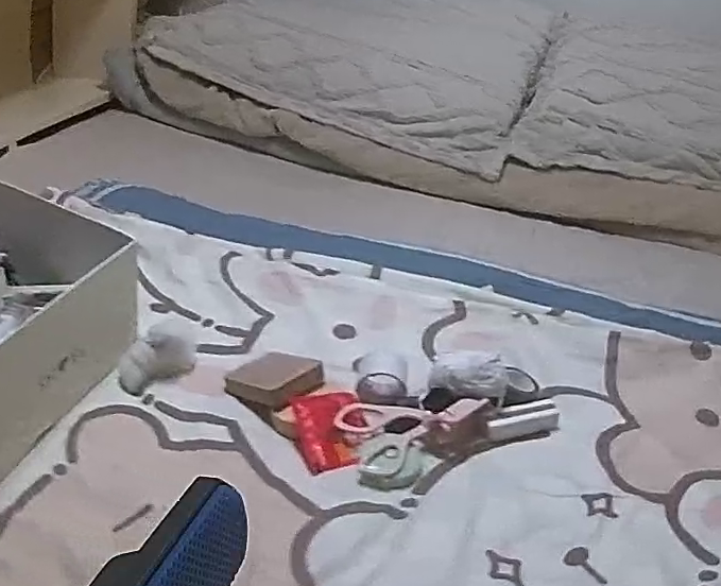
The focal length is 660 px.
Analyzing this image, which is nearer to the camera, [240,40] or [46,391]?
[46,391]

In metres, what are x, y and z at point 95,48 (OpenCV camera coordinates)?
(-0.578, -0.492, 1.224)

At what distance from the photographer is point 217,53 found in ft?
3.583

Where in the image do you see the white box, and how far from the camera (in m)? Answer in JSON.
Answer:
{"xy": [21, 374], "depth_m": 0.452}

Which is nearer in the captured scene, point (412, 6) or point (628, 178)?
point (628, 178)

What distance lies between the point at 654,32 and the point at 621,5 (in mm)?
150

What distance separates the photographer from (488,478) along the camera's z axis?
48.6cm

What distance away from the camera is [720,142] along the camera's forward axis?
0.893 meters

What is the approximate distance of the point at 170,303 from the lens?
0.680 m

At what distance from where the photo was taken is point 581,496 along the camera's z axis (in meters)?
0.465

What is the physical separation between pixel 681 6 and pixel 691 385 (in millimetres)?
904

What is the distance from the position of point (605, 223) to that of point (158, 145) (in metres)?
0.746

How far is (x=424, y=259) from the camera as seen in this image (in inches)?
30.70

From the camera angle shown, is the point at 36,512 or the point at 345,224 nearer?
the point at 36,512

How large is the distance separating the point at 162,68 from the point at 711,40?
3.309 feet

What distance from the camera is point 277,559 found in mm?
410

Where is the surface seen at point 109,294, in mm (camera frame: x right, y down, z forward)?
(-224, 1, 551)

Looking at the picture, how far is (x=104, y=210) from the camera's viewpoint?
78.0cm
